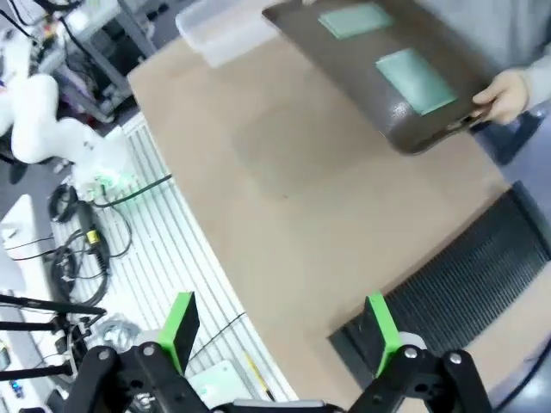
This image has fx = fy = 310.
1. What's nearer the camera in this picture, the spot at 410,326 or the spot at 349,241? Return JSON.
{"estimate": "spot at 410,326"}
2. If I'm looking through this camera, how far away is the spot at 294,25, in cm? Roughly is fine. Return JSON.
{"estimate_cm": 48}
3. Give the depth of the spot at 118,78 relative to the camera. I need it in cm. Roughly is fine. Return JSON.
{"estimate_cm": 164}
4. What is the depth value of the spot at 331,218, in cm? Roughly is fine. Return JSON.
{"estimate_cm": 58}
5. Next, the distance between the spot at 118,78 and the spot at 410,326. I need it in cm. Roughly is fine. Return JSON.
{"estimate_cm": 199}
